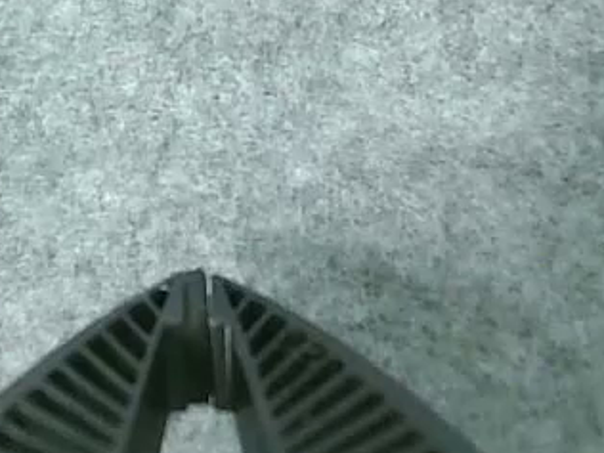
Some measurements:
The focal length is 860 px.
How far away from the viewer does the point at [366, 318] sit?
16.3 centimeters.
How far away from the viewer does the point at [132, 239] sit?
16.9 centimeters.
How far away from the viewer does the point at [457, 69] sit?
17.5 centimeters.
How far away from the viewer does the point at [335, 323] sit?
16.2 centimeters.
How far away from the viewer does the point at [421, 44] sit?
17.7 centimeters.
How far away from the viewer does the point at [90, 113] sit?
17.7 centimeters.
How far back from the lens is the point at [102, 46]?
18.1 centimeters.
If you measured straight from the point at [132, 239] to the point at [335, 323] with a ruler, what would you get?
4.3 centimeters.
